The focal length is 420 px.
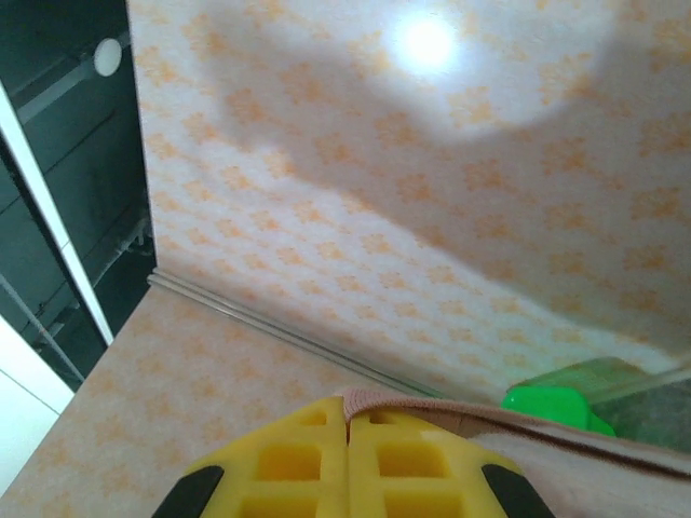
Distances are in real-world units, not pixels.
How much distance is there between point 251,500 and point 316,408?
0.084ft

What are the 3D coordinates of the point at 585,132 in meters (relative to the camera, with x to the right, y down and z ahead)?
(0.250, -0.131, 0.443)

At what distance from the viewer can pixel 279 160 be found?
610 mm

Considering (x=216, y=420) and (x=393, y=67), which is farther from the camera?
(x=216, y=420)

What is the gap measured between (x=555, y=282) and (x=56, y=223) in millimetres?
2552

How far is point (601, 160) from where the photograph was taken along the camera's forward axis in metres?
0.461

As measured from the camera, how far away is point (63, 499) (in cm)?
74.8

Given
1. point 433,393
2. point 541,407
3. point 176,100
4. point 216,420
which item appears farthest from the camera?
point 433,393

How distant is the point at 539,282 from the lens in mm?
642

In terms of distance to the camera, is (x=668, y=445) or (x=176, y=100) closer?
(x=176, y=100)

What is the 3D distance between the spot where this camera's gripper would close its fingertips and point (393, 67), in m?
0.434

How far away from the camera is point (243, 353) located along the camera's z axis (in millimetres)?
974

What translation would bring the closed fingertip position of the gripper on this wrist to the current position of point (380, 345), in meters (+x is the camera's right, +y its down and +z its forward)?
(0.069, 0.170, 0.865)

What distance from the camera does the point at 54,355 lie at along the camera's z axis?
327.8 centimetres

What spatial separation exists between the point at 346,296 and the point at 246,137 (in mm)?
376

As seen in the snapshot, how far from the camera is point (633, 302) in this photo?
612mm

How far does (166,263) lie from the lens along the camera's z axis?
95.2 centimetres

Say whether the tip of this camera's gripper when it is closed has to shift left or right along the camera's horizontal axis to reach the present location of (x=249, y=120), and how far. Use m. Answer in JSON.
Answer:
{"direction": "left", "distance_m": 0.135}

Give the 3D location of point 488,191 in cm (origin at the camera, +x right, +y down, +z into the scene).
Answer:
(17.8, -8.2, 54.1)

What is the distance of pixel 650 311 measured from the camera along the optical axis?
614 millimetres

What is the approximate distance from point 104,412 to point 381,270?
2.038 feet

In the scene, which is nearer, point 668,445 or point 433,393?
point 668,445

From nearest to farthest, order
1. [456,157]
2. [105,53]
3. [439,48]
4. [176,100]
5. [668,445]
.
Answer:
[439,48]
[456,157]
[176,100]
[668,445]
[105,53]

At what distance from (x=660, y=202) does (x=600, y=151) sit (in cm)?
10.1

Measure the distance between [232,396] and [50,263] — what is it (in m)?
2.621

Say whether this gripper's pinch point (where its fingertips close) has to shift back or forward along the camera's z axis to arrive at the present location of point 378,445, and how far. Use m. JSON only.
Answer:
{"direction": "back", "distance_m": 0.024}

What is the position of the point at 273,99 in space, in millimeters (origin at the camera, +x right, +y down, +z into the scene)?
(-96, -197, 532)
